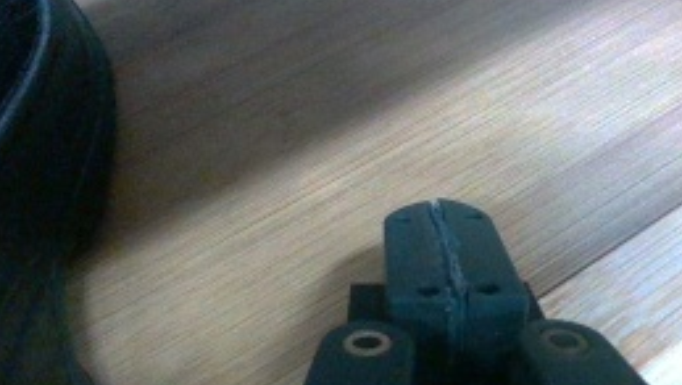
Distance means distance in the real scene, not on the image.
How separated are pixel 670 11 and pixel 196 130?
0.415 ft

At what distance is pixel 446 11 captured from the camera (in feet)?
0.528

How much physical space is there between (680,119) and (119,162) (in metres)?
0.134

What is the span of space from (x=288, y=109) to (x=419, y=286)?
0.269 ft

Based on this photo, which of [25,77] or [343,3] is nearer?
[25,77]

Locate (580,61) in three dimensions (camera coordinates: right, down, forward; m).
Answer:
(0.060, -0.033, 0.142)

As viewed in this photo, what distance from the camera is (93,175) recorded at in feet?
0.470

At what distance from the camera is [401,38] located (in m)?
0.157

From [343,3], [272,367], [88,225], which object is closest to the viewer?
[272,367]

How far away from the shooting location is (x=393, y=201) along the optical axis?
126mm

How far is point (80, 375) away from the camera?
10.6 cm

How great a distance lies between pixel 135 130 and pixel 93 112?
0.41 inches

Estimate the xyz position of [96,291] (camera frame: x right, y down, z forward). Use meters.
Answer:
(-0.052, 0.021, 0.124)

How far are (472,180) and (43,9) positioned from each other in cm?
11.0

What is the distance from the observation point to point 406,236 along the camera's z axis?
0.292 ft

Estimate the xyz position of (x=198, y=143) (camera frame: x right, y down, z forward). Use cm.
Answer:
(-3.5, -1.2, 14.6)

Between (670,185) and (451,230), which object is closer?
(451,230)

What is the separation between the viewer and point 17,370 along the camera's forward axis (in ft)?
0.267

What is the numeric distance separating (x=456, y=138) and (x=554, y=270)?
1.56 inches

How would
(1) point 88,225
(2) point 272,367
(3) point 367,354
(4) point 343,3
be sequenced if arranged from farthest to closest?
(4) point 343,3, (1) point 88,225, (2) point 272,367, (3) point 367,354

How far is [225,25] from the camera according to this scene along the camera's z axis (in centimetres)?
17.3

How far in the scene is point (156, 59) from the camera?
168 millimetres

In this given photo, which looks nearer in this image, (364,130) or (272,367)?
(272,367)
